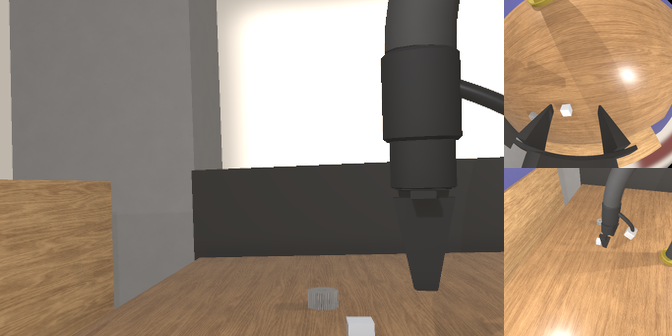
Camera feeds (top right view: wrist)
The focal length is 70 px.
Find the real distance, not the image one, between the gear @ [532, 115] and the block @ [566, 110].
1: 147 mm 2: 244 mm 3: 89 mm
1

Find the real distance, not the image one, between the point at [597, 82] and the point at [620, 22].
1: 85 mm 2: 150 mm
2

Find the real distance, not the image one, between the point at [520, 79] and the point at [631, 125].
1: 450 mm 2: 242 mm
1

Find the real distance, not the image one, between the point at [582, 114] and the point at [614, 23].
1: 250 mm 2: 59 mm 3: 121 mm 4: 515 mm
1

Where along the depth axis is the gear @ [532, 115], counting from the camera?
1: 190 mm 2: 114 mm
1

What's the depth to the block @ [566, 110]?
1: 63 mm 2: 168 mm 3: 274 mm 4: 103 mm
2

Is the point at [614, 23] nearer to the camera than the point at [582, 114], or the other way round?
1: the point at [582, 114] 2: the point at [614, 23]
2

